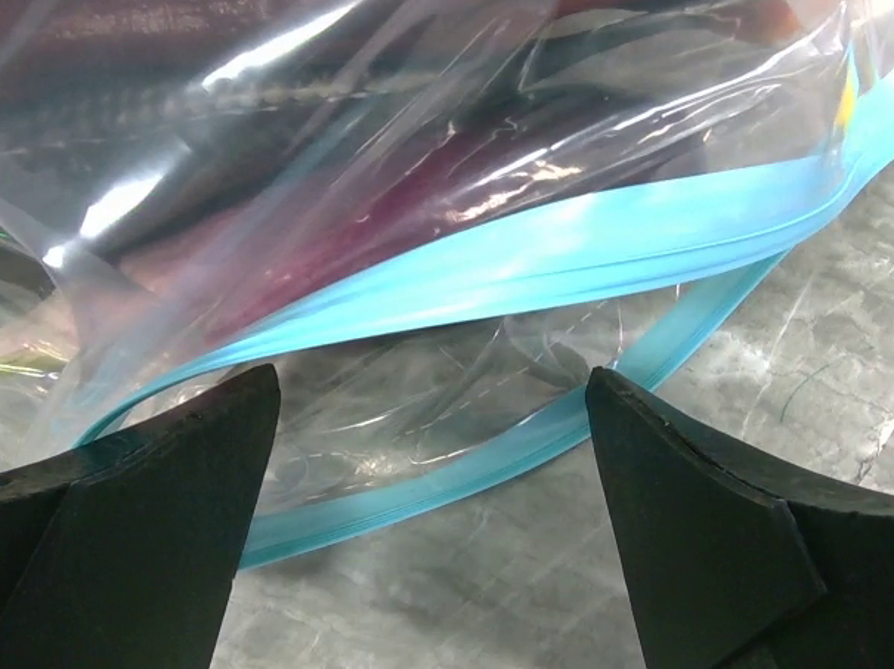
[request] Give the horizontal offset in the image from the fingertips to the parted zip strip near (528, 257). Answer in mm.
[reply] Right: 22 mm.
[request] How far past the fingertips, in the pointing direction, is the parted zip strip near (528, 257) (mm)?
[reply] 11 mm.
